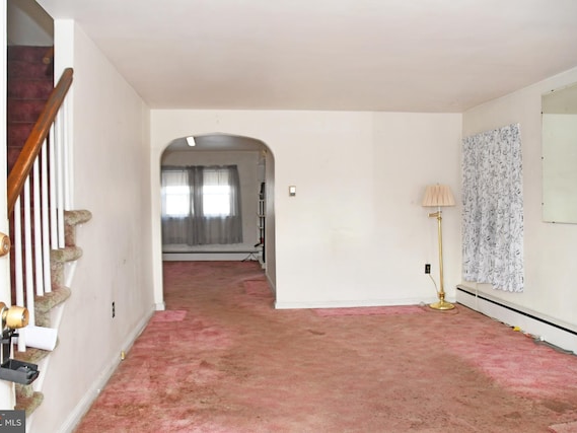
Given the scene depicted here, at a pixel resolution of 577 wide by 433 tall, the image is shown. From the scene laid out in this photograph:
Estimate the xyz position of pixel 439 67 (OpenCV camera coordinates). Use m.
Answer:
(1.21, -1.19, 3.62)

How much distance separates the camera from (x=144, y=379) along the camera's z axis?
3159 millimetres

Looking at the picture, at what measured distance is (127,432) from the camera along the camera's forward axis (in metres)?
2.42

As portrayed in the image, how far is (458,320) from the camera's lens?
478cm

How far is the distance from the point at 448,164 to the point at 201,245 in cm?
611

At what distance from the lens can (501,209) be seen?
4625 mm

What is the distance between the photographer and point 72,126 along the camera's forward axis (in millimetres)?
2529

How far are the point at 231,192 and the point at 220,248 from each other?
1.30 m

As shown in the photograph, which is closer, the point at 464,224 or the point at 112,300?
the point at 112,300

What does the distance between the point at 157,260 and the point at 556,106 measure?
4319 mm

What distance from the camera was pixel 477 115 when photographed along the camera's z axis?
520 centimetres

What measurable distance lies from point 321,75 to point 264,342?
240 cm

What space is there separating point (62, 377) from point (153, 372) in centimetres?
105

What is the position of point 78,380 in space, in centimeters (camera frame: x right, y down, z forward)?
(-121, 95, 257)

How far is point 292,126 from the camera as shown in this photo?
17.4ft

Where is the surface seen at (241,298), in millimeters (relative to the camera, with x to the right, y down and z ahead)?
(-625, 1097, 6005)

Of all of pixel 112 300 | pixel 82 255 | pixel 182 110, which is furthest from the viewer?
pixel 182 110

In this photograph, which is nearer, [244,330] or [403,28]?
[403,28]

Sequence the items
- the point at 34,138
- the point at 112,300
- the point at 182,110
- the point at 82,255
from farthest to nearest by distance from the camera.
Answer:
1. the point at 182,110
2. the point at 112,300
3. the point at 82,255
4. the point at 34,138

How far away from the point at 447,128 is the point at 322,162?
1.61 m

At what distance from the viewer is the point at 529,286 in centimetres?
432

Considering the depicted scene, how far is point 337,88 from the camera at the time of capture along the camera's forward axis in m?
4.26

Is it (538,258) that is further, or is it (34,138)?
(538,258)
